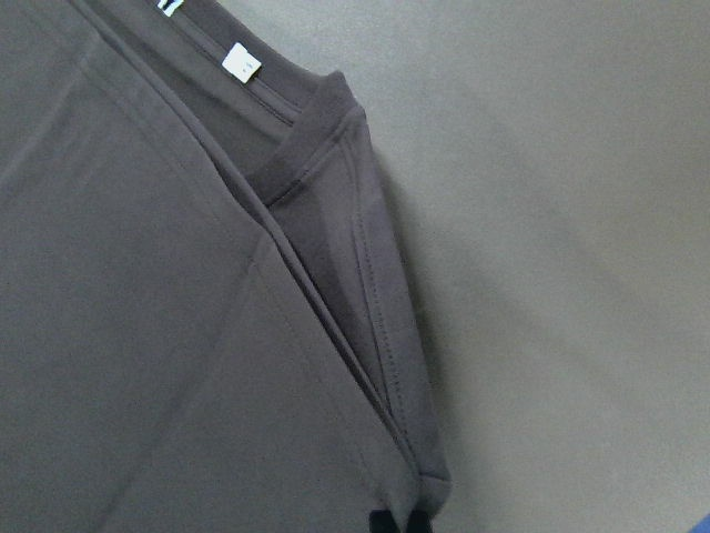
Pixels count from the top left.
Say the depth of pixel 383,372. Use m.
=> Depth: 0.204 meters.
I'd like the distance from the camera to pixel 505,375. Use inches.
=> Around 8.8 inches.
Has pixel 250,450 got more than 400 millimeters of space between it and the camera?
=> no
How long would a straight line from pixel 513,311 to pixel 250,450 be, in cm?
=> roughly 12.9 centimeters
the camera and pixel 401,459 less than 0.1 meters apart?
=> no
